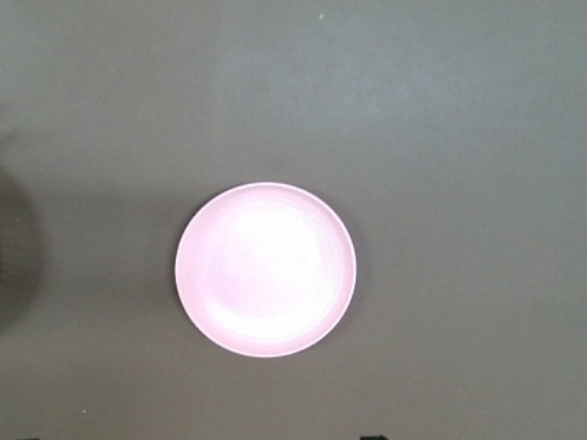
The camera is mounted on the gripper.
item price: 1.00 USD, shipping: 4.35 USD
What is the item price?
1.00 USD

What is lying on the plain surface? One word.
Plate

How far is the point at column 353, row 273 from me, looking through this camera in centimeters? Answer in JSON.
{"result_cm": 58.7}

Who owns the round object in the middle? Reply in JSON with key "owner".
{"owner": "can't tell from the photo"}

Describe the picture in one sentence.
A round pale pink plate sits on a plain grey surface, with a dark blurry shape at the left edge.

depth from camera for the pale pink plate at column 266, row 269
Report lengths in centimeters. Answer in JSON.
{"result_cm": 59.3}

What's the camera's distance to the point at column 295, row 235 in centimeters? Answer in JSON.
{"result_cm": 58.8}

